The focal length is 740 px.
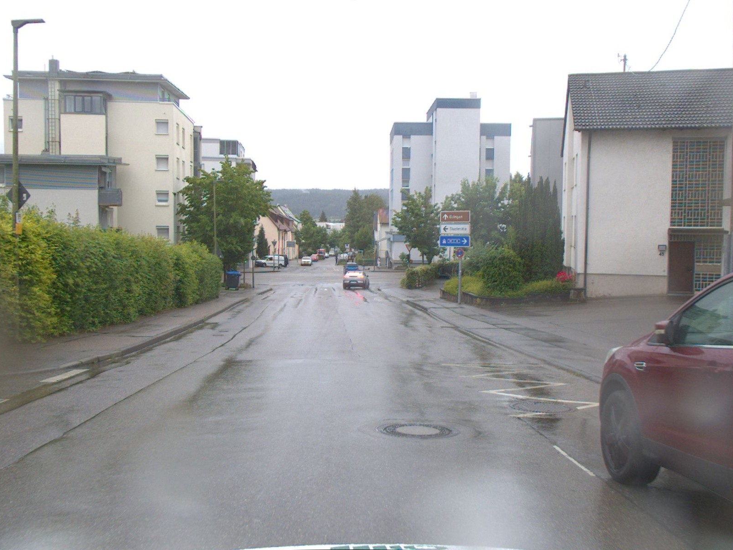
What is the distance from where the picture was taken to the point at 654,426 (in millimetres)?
5324

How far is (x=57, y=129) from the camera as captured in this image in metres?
57.7

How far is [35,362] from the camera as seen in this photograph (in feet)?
41.8

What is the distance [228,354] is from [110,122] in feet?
162

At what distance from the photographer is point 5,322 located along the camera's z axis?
552 inches

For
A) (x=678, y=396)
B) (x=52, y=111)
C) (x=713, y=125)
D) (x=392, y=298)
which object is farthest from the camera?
(x=52, y=111)

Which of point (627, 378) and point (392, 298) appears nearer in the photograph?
point (627, 378)

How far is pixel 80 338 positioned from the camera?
1701 centimetres

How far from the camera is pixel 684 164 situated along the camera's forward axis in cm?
3081

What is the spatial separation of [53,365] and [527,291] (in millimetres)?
22658

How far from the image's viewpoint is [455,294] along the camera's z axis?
125ft

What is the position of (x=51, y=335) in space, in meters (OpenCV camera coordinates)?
(-7.00, 1.28, 16.27)

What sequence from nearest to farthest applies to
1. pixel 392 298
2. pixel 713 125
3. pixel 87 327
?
pixel 87 327, pixel 713 125, pixel 392 298

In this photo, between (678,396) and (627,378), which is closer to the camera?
(678,396)

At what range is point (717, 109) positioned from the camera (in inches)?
1232

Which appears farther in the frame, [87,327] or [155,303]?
[155,303]

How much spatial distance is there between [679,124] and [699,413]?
28500 millimetres

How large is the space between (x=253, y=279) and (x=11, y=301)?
50.6 meters

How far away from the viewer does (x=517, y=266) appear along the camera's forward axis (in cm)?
3183

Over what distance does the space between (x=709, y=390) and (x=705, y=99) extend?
31364 mm

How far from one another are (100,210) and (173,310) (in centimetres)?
2945

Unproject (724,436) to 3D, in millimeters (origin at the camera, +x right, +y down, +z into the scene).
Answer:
(2082, 893, 4348)

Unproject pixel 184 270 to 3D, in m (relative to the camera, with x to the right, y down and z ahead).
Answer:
(-7.28, -0.18, 29.45)
